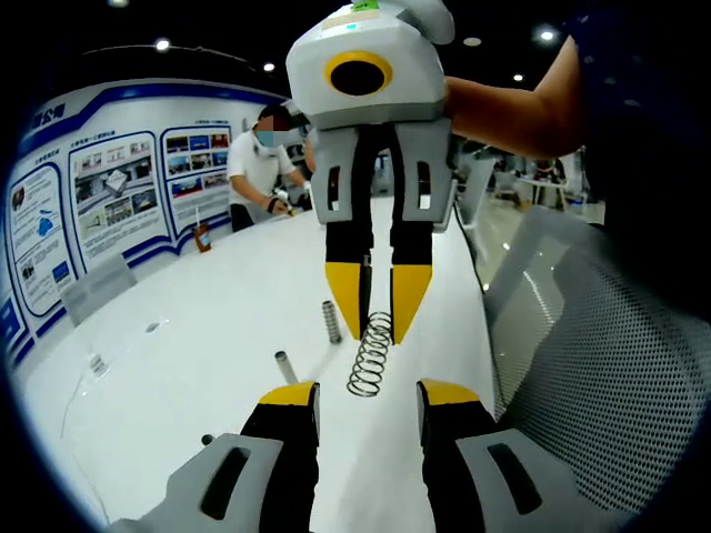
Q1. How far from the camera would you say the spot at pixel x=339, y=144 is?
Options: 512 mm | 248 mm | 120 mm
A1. 120 mm

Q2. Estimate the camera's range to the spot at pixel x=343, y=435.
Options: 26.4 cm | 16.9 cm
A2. 16.9 cm

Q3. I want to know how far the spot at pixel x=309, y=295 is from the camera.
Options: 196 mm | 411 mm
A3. 411 mm

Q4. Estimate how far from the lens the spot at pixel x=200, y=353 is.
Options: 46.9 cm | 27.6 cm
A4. 27.6 cm

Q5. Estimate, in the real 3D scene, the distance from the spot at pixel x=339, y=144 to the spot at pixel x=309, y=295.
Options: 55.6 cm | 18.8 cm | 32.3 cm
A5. 32.3 cm

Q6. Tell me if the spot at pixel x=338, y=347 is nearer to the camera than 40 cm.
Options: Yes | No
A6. Yes

